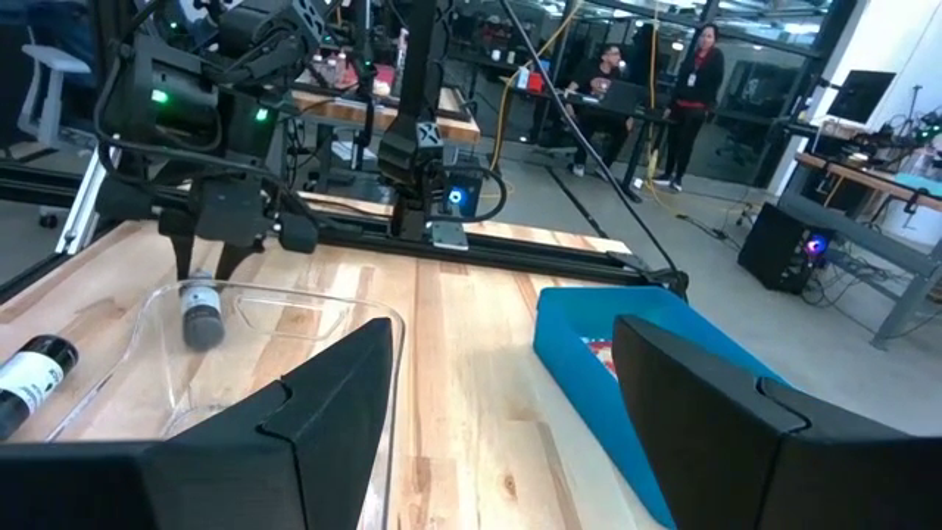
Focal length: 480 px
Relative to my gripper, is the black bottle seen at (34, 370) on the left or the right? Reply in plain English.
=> Looks like left.
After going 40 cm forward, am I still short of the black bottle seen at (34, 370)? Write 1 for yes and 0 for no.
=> 0
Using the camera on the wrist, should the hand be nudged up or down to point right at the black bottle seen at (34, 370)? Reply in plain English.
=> Shift down, then it points at the black bottle seen at (34, 370).
